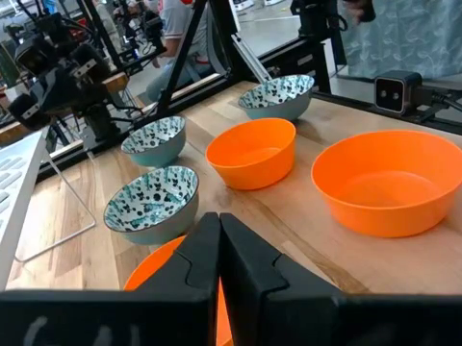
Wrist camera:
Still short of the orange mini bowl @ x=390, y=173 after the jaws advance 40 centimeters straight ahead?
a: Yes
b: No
b
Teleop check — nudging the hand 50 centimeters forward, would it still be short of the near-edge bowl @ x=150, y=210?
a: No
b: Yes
a
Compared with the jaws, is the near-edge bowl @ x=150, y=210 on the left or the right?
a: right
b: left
b
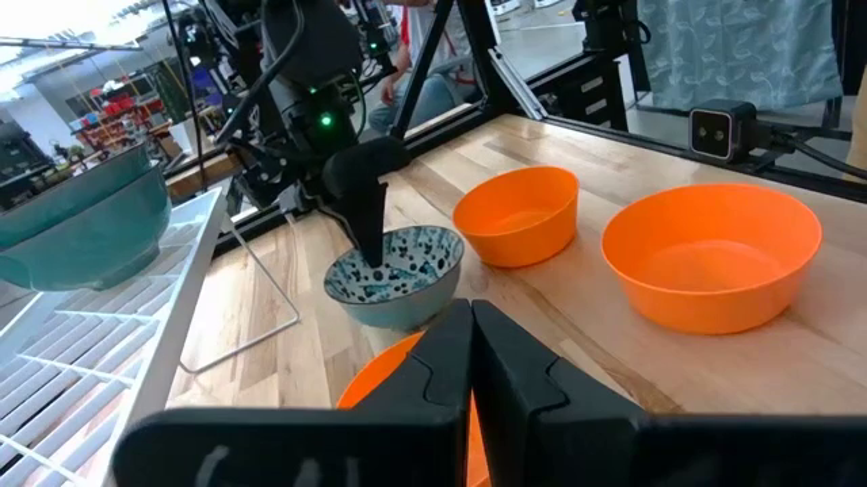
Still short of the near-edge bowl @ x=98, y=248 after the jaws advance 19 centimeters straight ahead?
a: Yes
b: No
b
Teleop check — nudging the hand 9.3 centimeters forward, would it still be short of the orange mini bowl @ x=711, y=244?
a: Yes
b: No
a
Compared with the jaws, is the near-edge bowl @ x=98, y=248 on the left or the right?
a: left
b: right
a
